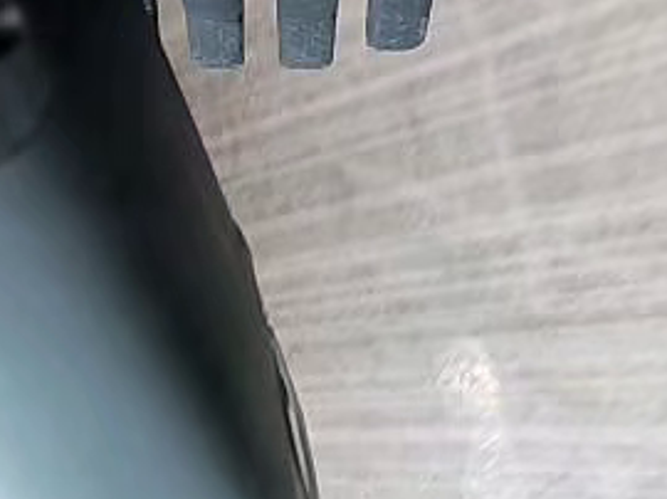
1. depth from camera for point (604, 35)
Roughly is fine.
In this image, the depth of point (604, 35) is roughly 66 cm.
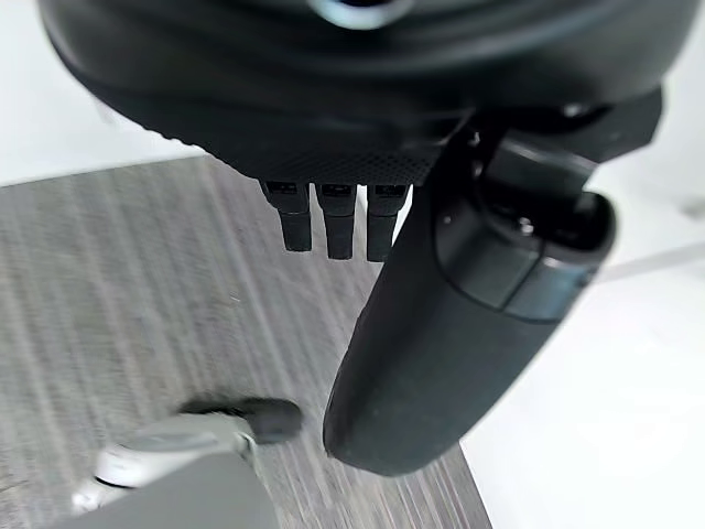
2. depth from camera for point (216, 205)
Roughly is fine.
In this image, the depth of point (216, 205) is roughly 60 cm.
